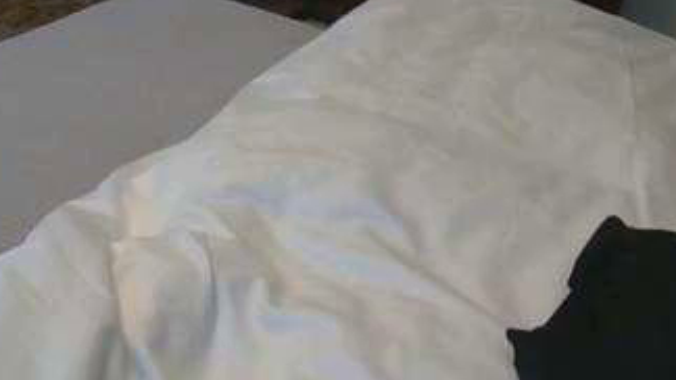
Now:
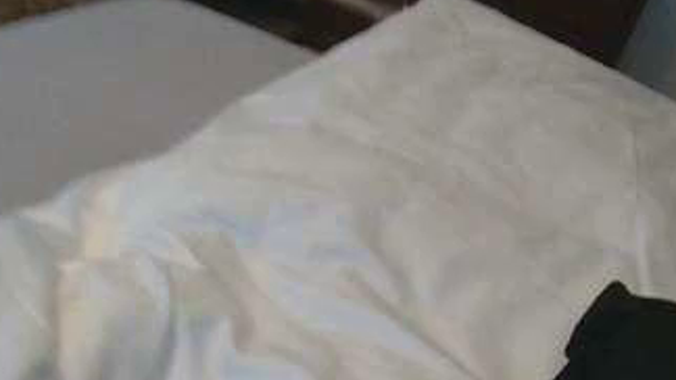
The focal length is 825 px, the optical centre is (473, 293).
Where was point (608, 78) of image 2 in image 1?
[605, 22]
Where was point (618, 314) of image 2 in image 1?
[617, 246]
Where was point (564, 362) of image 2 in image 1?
[567, 292]
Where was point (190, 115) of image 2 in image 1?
[207, 100]
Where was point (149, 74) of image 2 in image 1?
[163, 64]
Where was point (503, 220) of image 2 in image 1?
[506, 170]
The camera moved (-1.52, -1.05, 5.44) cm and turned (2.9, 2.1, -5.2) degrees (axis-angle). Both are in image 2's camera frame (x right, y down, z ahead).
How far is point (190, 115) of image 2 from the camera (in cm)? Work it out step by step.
In image 1: (207, 100)
Lens distortion: small
With the camera's turn undone = (207, 100) rotated by (-2.9, -2.1, 5.2) degrees = (193, 117)
Shift in x = 193 - 190 = 3 px, too small to triangulate
Depth ~ 111.7 cm
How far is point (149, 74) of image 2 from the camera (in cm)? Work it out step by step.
In image 1: (163, 64)
Lens distortion: small
With the camera's turn undone = (163, 64) rotated by (-2.9, -2.1, 5.2) degrees = (153, 77)
Shift in x = 153 - 149 = 4 px, too small to triangulate
Depth ~ 119.5 cm
